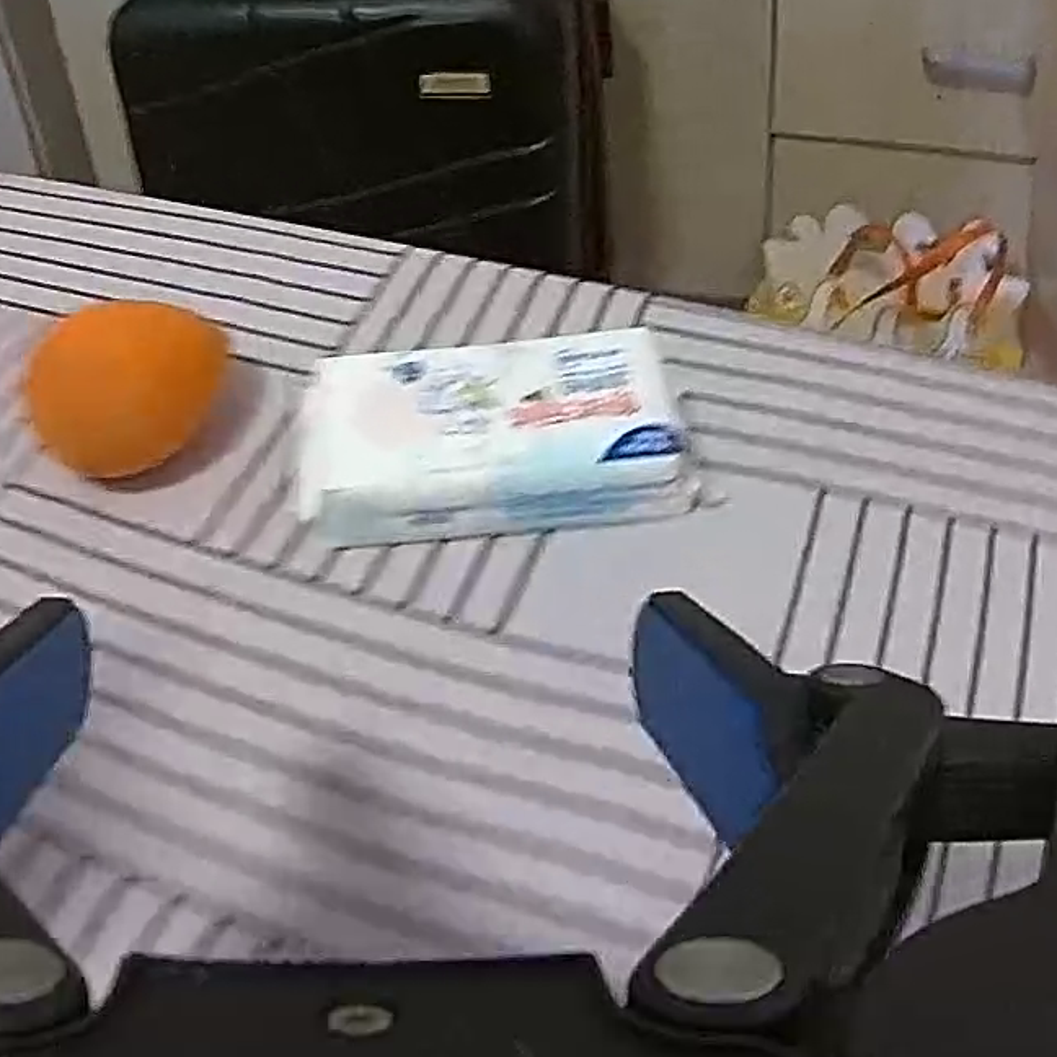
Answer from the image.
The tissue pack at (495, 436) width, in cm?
4.3

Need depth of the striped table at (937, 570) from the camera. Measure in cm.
23.4

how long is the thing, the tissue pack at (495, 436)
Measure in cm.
8.2

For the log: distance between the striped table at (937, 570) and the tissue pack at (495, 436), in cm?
10.0

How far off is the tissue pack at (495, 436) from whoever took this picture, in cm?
25.3

